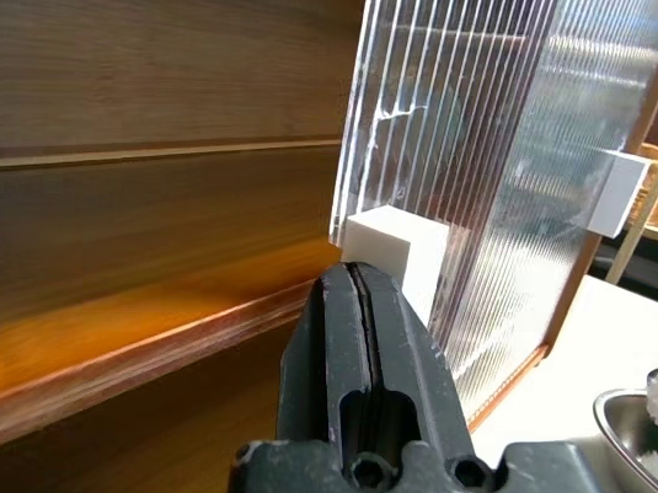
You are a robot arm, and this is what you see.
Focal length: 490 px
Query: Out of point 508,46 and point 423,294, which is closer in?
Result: Point 423,294.
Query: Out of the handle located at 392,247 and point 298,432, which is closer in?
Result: Point 298,432.
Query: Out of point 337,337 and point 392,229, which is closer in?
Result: Point 337,337.
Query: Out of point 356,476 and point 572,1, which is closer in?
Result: Point 356,476.
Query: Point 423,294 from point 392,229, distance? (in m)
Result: 0.020 m.
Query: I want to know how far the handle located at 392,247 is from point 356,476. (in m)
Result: 0.058 m.
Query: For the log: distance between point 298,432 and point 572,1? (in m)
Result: 0.173 m.
